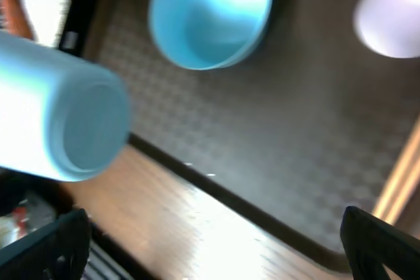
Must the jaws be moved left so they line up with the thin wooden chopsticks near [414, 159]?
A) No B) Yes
A)
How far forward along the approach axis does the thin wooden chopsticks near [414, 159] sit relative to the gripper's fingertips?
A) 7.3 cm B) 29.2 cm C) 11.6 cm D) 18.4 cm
C)
